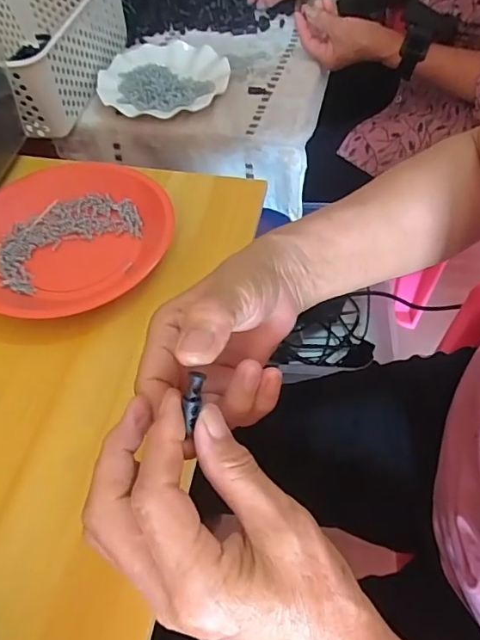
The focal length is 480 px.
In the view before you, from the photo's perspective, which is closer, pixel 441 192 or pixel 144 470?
pixel 144 470

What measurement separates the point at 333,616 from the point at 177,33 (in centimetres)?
84.9

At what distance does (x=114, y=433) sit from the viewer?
8.83 inches

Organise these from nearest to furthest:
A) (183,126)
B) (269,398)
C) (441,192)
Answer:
(269,398)
(441,192)
(183,126)

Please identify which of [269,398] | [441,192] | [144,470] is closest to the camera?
[144,470]

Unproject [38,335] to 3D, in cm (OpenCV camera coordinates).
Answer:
(-17.2, 1.2, 42.3)

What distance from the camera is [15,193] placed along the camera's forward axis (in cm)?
49.8

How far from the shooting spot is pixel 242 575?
0.622ft

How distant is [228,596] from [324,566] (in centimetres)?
4.4

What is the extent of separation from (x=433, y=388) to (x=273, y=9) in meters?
0.69

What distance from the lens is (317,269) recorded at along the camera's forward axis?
32.5cm

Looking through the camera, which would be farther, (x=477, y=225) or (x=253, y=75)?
(x=253, y=75)

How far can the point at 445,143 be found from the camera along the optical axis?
373 mm

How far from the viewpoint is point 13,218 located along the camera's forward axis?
494 mm

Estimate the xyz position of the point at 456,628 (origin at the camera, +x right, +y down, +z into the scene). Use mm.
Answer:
(182, 258, 408)

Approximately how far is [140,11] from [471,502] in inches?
33.43

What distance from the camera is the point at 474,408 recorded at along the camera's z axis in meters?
0.38

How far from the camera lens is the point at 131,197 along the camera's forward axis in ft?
1.64

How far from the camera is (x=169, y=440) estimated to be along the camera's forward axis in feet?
0.68

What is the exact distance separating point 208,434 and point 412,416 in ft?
1.04

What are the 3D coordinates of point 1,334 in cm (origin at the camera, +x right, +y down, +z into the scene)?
(-20.3, 1.2, 42.5)

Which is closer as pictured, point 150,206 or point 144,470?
point 144,470

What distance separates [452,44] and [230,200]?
43.2cm
